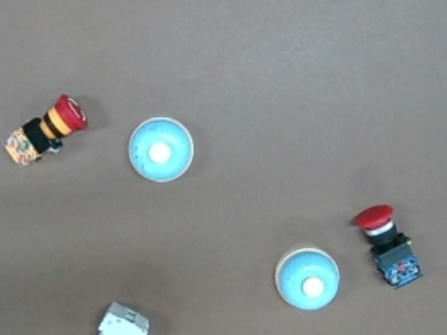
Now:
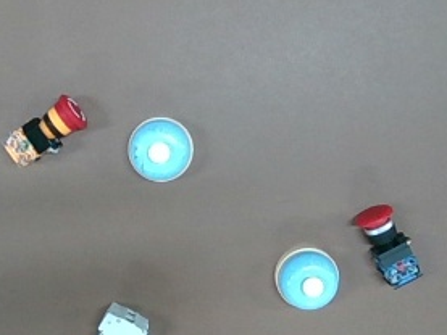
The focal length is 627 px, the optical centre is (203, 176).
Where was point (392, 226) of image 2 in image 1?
[393, 226]
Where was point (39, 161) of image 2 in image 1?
[40, 161]
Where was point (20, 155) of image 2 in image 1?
[20, 155]
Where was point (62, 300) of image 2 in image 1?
[62, 300]
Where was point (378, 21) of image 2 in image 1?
[378, 21]
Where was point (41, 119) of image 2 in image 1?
[41, 119]
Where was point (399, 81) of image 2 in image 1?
[399, 81]
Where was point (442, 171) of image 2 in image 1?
[443, 171]
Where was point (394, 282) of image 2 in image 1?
[394, 282]
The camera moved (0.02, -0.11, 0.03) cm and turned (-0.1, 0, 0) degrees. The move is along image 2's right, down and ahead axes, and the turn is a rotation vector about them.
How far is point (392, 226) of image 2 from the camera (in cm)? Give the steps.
Same point in image 1: (393, 226)
Lens distortion: small
Corrected for the turn = (393, 226) rotated by (0.1, 0, 0) degrees = (393, 225)
Disparity in x = 393 - 392 = 1 px, too small to triangulate
Depth ~ 61.2 cm
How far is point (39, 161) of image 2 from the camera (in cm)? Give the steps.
Same point in image 1: (40, 161)
Lens distortion: small
Corrected for the turn = (40, 161) rotated by (0.1, 0, 0) degrees = (40, 160)
Disparity in x = 40 - 39 = 1 px, too small to triangulate
Depth ~ 63.0 cm
